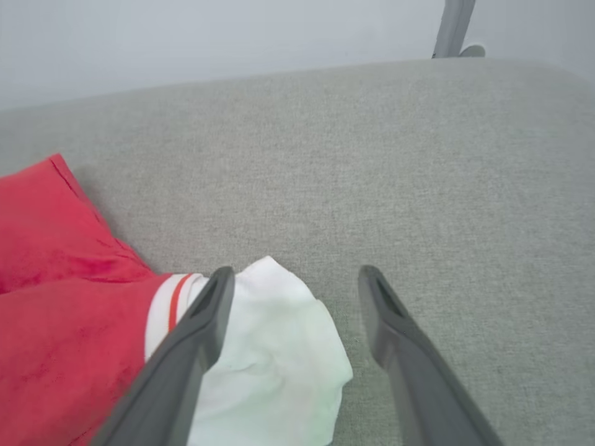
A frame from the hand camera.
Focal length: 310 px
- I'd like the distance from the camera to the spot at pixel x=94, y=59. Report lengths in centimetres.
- About 46 centimetres
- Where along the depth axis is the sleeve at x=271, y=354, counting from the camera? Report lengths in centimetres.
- About 16 centimetres
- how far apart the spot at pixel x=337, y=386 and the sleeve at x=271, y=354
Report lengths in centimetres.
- About 4 centimetres
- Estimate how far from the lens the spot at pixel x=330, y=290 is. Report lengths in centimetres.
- About 20 centimetres
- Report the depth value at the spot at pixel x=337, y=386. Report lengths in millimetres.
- About 157 millimetres
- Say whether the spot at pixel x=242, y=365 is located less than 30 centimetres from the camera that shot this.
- Yes
